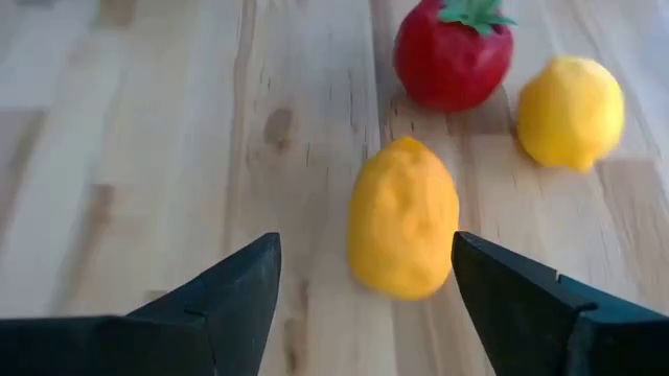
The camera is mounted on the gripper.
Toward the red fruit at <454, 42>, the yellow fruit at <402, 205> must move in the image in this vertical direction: up.
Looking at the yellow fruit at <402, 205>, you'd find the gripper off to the left in this shot.
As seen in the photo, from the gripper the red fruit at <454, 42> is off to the right.
